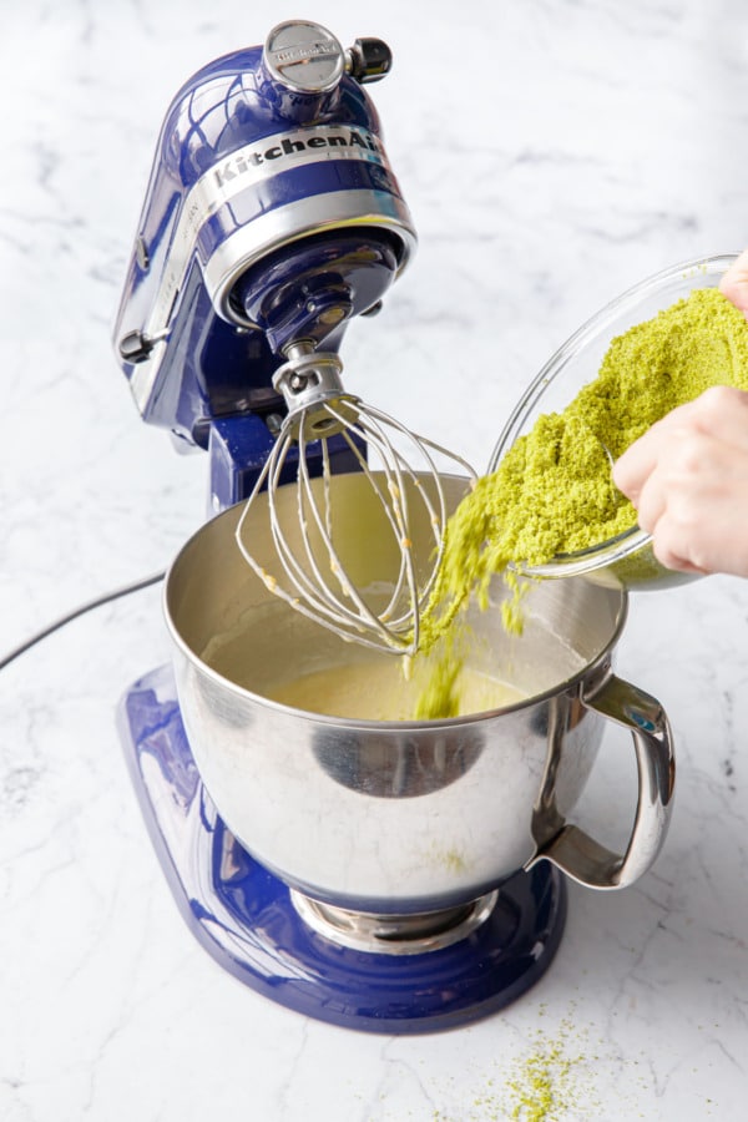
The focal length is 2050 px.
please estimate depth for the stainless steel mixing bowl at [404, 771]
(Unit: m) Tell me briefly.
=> The camera sees the stainless steel mixing bowl at [404, 771] at a depth of 0.901m.
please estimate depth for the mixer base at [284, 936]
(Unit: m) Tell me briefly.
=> The camera sees the mixer base at [284, 936] at a depth of 1.025m.
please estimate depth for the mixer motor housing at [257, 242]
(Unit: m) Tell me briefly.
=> The camera sees the mixer motor housing at [257, 242] at a depth of 0.925m.
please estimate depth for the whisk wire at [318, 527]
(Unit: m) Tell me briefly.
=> The camera sees the whisk wire at [318, 527] at a depth of 1.078m.
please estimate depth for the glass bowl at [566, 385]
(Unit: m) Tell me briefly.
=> The camera sees the glass bowl at [566, 385] at a depth of 1.010m.
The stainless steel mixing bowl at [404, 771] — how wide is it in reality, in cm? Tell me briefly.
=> The stainless steel mixing bowl at [404, 771] is roughly 23.4cm across.
